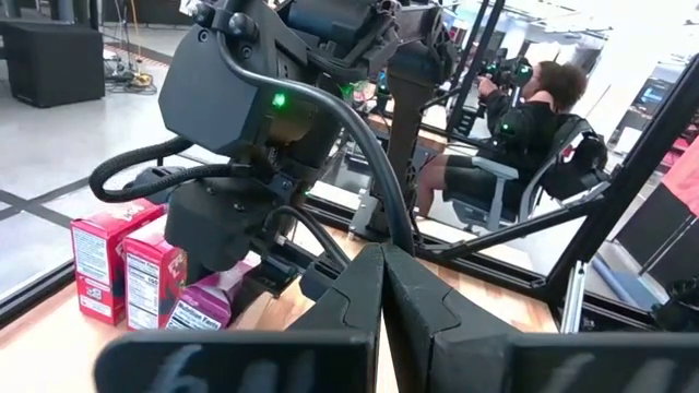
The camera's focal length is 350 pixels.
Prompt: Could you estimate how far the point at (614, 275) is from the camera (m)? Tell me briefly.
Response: That's 2.83m.

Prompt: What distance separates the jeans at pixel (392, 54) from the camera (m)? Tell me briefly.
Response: I can't see the jeans here.

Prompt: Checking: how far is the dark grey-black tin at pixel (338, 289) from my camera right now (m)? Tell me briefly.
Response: The camera can't see the dark grey-black tin from here.

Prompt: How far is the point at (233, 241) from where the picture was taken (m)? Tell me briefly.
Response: About 0.20m.

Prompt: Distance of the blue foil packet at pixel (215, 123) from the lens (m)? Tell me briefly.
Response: I can't spot any blue foil packet.

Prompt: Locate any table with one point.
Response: (286, 310)

